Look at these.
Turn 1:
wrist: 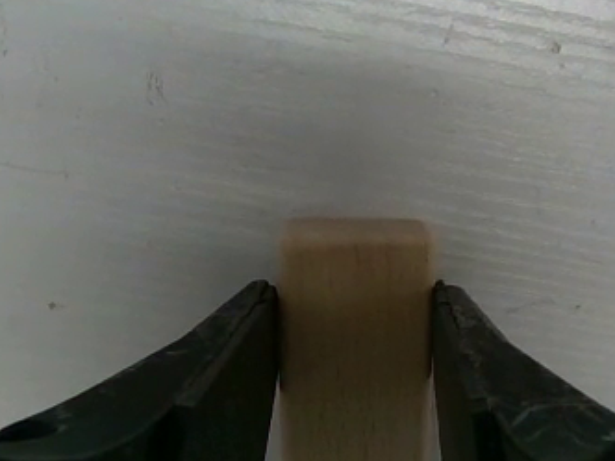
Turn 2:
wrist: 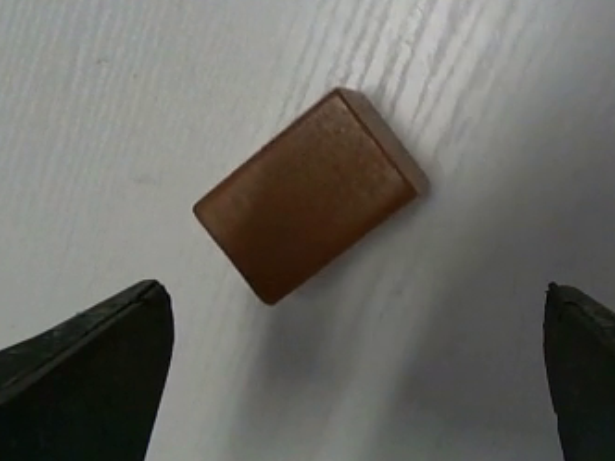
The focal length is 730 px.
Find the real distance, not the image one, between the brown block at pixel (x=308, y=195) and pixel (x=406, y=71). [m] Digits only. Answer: 0.045
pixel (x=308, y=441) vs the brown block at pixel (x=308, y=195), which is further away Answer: pixel (x=308, y=441)
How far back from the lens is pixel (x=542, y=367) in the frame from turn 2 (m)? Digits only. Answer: 0.184
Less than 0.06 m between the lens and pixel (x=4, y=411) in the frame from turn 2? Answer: No
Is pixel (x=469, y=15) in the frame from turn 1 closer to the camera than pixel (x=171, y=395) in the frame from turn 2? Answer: Yes
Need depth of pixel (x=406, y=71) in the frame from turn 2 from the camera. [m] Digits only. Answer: 0.181
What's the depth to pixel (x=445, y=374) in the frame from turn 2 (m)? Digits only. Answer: 0.191
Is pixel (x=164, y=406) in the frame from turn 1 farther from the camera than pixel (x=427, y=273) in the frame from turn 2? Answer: No
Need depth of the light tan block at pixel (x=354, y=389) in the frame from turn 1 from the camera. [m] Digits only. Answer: 0.142
